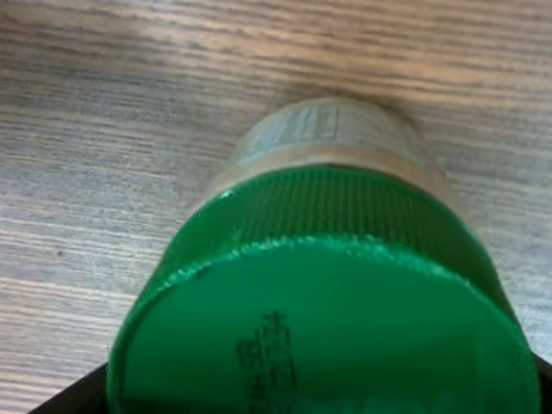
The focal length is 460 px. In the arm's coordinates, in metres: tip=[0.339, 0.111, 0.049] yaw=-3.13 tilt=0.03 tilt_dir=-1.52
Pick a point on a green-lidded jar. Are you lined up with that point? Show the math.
Green-lidded jar: at (323, 337)
Spot straight below the gripper: (330, 230)
Offset right in the image ≈ -0.001 m
Offset up in the image ≈ 0.028 m (measured parallel to the ground, though from here the point appears below the landing spot)
Image right, in the arm's axes = (cos(yaw), sin(yaw)) = (cos(-3.13), sin(-3.13)) = (-1.000, -0.012)
Image up, in the arm's axes = (-sin(yaw), cos(yaw)) = (0.012, -1.000)
Move = offset right × image right + offset up × image up = -0.001 × (-1.000, -0.012) + 0.028 × (0.012, -1.000) = (0.001, -0.028) m
Goal = tip + move = (0.339, 0.111) + (0.001, -0.028) = (0.340, 0.083) m
Distance to move = √(0.001² + (-0.028)²) = 0.028 m
Lined up (within 0.02 m)? 0.028 ≥ 0.02, so no
